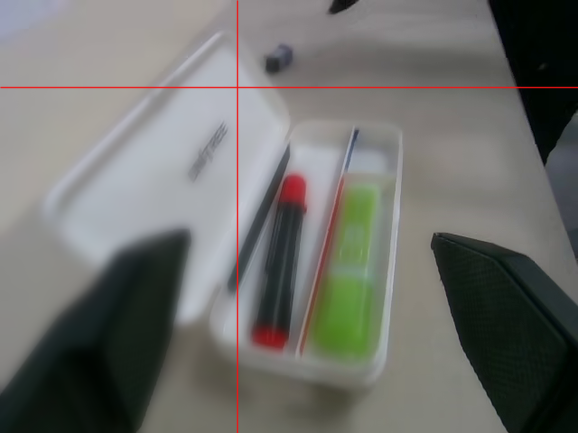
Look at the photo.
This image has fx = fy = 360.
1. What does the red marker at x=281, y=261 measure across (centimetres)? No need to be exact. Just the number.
2
